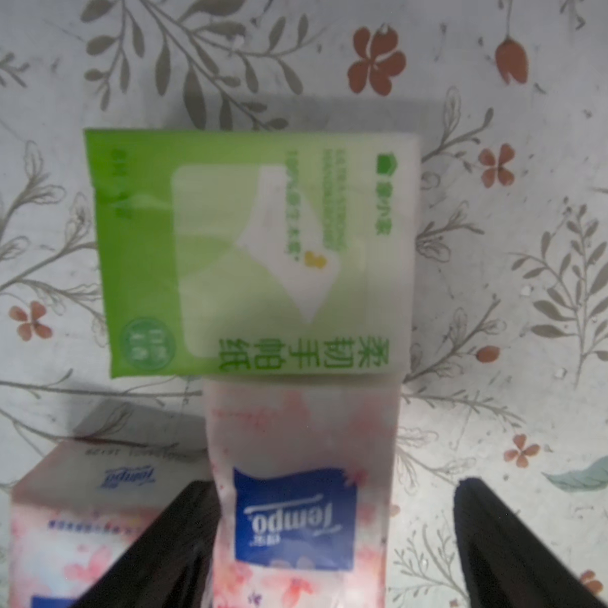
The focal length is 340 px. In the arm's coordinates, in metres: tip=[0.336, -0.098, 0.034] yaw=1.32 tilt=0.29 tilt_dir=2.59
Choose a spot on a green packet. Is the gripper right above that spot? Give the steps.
Green packet: at (259, 231)
Spot straight below the gripper: (331, 497)
Gap right in the image ≈ -0.015 m
Gap up in the image ≈ 0.068 m
Image right, in the arm's axes = (cos(yaw), sin(yaw)) = (cos(1.32), sin(1.32)) = (0.248, 0.969)
Image up, in the arm's axes = (-sin(yaw), cos(yaw)) = (-0.969, 0.248)
Move = gap right × image right + gap up × image up = -0.015 × (0.248, 0.969) + 0.068 × (-0.969, 0.248) = (-0.070, 0.002) m
Target = tip + move = (0.336, -0.098) + (-0.070, 0.002) = (0.266, -0.096) m
Distance to move = √((-0.070)² + 0.002²) = 0.070 m
Lined up (within 0.02 m)? 0.070 ≥ 0.02, so no
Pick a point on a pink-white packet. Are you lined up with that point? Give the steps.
Pink-white packet: at (303, 442)
Spot straight below the gripper: (331, 497)
Gap right in the image ≈ -0.007 m
Gap up in the image ≈ 0.021 m
Image right, in the arm's axes = (cos(yaw), sin(yaw)) = (cos(1.32), sin(1.32)) = (0.248, 0.969)
Image up, in the arm's axes = (-sin(yaw), cos(yaw)) = (-0.969, 0.248)
Move = gap right × image right + gap up × image up = -0.007 × (0.248, 0.969) + 0.021 × (-0.969, 0.248) = (-0.022, -0.002) m
Target = tip + move = (0.336, -0.098) + (-0.022, -0.002) = (0.314, -0.100) m
Distance to move = √((-0.022)² + (-0.002)²) = 0.022 m
Lined up (within 0.02 m)? 0.022 ≥ 0.02, so no
